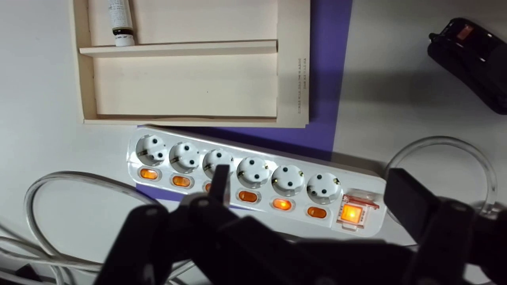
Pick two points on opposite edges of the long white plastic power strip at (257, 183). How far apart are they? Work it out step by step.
Physical size ~ 31.2 cm
Opposite edges: (126, 155), (386, 212)
Size in pixels = sqrt((386 - 126)**2 + (212 - 155)**2) = 266 px
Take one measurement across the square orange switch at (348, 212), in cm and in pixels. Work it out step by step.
Physical size ~ 2.4 cm
Opposite edges: (341, 210), (361, 216)
Size in pixels = sqrt((361 - 341)**2 + (216 - 210)**2) = 21 px
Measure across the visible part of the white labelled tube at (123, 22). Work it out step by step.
Physical size ~ 2.4 cm
Opposite edges: (111, 24), (131, 21)
Size in pixels = sqrt((131 - 111)**2 + (24 - 21)**2) = 20 px
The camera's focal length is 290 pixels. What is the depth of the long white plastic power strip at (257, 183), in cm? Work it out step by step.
Distance from the camera = focal length * physical size / size in pixels = 290 * 31.2 / 266 = 34.0 cm
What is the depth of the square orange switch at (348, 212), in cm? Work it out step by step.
Distance from the camera = focal length * physical size / size in pixels = 290 * 2.4 / 21 = 33.1 cm
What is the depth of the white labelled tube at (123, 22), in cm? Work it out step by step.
Distance from the camera = focal length * physical size / size in pixels = 290 * 2.4 / 20 = 34.8 cm
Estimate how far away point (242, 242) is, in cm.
8.6
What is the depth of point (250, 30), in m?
0.353
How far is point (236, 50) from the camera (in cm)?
34.8
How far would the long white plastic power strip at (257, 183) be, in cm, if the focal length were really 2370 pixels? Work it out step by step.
Distance from the camera = focal length * physical size / size in pixels = 2370 * 31.2 / 266 = 278.0 cm
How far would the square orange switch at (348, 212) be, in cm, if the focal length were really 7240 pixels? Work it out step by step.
Distance from the camera = focal length * physical size / size in pixels = 7240 * 2.4 / 21 = 827.4 cm
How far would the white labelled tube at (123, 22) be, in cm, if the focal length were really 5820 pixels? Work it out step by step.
Distance from the camera = focal length * physical size / size in pixels = 5820 * 2.4 / 20 = 698.4 cm
